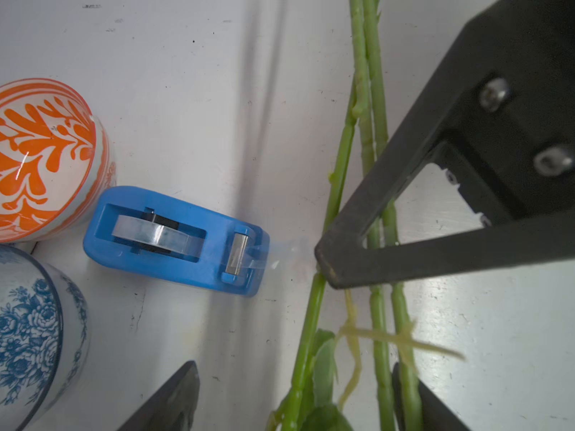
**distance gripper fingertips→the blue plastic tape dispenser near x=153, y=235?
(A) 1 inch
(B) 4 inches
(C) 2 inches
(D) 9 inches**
B

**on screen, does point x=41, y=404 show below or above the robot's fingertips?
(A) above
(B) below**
B

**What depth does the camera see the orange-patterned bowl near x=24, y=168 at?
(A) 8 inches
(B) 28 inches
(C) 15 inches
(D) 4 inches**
A

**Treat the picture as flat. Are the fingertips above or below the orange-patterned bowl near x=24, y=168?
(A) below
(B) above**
A

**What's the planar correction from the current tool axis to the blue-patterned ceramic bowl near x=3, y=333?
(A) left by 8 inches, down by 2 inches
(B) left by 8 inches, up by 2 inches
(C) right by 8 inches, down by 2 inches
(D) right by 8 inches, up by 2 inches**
A

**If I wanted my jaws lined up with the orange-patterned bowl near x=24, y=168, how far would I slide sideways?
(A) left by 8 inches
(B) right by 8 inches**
A

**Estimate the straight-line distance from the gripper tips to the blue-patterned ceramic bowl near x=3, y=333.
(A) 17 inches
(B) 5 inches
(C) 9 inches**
C

